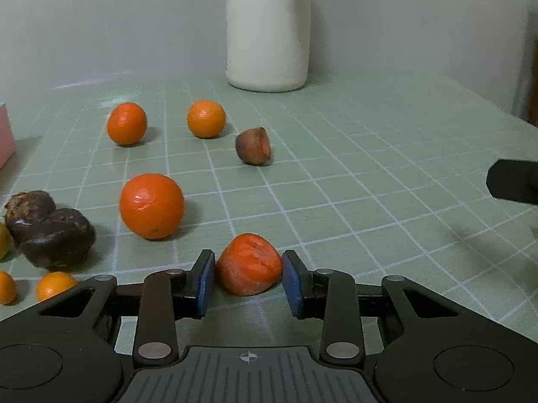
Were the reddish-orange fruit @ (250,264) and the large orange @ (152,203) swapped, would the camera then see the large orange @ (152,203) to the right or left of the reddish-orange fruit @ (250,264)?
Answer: right
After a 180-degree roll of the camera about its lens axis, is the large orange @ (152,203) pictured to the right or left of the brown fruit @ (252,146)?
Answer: right
